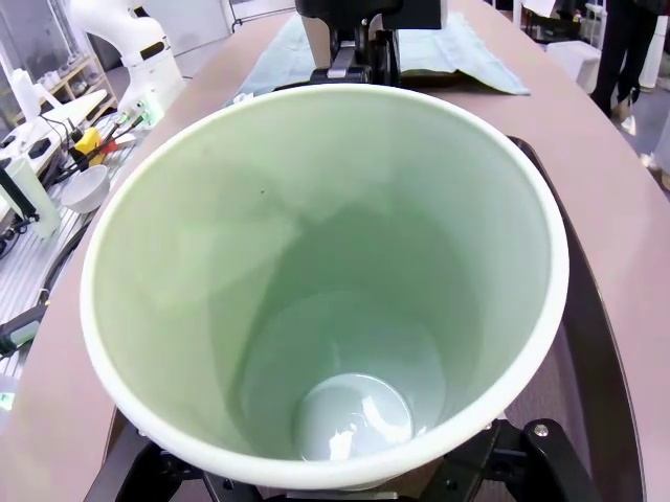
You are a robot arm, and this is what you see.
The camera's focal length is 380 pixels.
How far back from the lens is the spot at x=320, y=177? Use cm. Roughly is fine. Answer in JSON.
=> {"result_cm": 13}
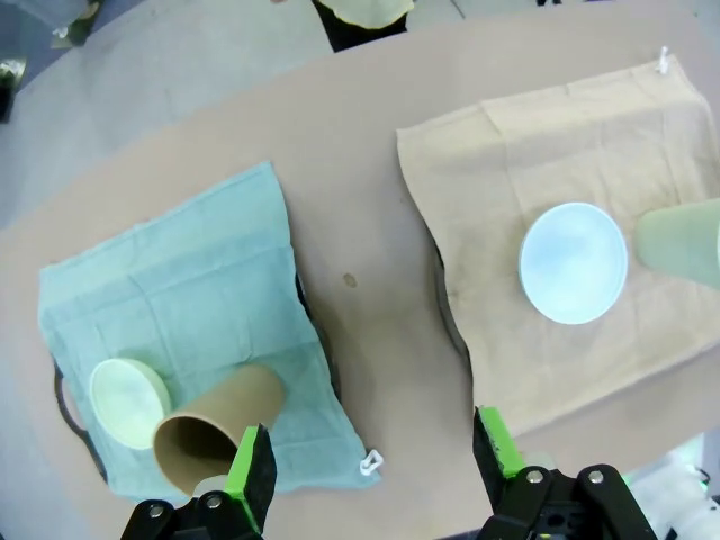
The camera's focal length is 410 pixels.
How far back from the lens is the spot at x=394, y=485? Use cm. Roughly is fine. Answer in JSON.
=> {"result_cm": 45}
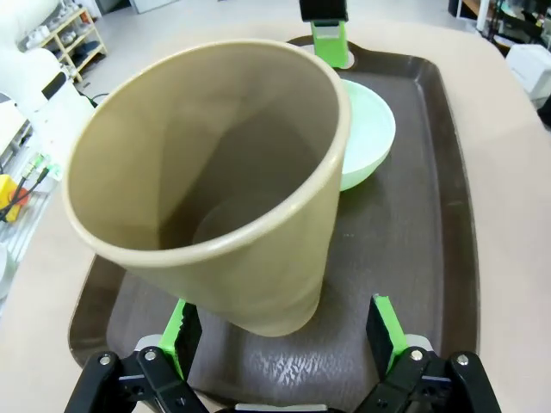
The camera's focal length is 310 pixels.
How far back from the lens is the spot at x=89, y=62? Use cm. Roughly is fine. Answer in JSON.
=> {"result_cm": 251}
